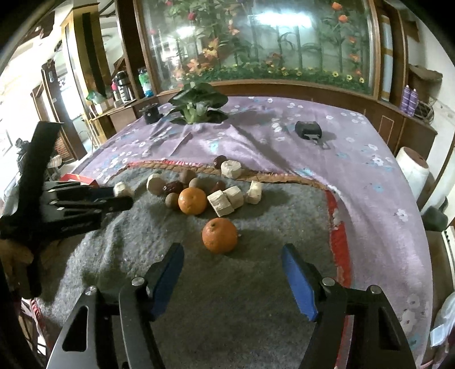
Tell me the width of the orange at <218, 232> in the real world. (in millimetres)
Just about 33 millimetres.
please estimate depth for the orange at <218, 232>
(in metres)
It's roughly 0.154 metres from the lens.
